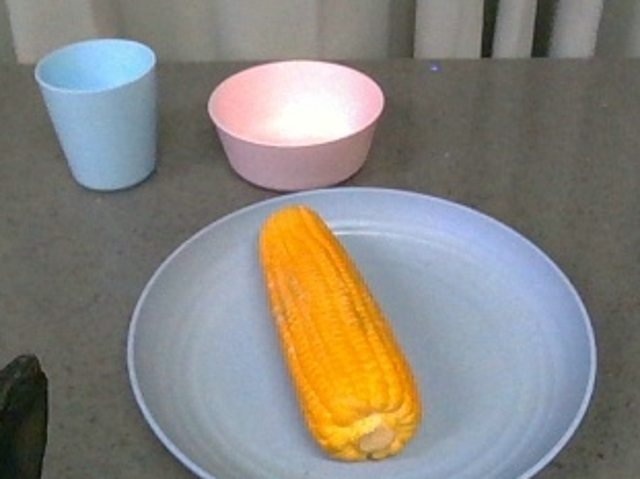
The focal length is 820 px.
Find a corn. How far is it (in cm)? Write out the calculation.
Pixel: (352, 381)
Opposite edges: (285, 349), (383, 316)
Apparent size = sqrt((383 - 285)^2 + (349 - 316)^2) = 103 px
Actual size: about 4.8 cm
Distance from the camera = focal length * actual size / apparent size = 820 * 4.8 / 103 = 38.2 cm
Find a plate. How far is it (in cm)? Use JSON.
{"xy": [490, 323], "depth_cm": 43.6}
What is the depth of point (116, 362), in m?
0.424
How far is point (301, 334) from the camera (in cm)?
37.8
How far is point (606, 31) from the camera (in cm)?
73.8
